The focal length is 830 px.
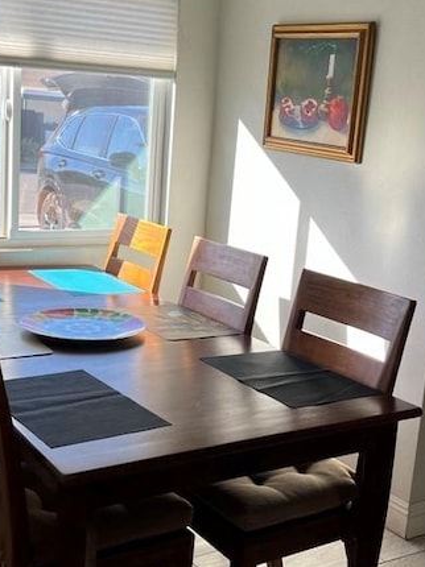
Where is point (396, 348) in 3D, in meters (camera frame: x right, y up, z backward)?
(0.48, -0.17, -2.19)

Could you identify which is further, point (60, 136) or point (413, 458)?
point (60, 136)

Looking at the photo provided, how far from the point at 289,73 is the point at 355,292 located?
1.34 meters

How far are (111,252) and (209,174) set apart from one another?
2.37 feet

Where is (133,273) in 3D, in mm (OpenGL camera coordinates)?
(-318, 40, -3360)

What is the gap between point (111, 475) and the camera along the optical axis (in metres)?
1.60

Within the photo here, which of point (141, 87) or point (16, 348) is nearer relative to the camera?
point (16, 348)

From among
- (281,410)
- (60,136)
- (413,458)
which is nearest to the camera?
(281,410)

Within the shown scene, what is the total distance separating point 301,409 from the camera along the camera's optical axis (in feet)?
6.56

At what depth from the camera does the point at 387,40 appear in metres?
2.98

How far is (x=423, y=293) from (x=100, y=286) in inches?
45.6

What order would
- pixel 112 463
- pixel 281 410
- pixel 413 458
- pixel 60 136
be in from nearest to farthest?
pixel 112 463 → pixel 281 410 → pixel 413 458 → pixel 60 136

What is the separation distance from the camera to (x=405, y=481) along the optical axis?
2.97 m

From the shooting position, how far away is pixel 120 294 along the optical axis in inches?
118

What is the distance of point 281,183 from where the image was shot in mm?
3496

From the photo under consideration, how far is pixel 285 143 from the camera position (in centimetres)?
343

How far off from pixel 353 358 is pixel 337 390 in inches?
8.3

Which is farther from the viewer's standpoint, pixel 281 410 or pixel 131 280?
pixel 131 280

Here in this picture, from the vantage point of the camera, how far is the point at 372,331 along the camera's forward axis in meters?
2.31

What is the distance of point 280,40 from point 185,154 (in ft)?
2.34

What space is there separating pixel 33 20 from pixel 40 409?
6.67 feet

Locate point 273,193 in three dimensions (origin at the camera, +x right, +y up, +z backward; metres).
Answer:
(0.26, 0.38, -3.54)

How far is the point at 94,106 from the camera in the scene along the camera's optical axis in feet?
12.0
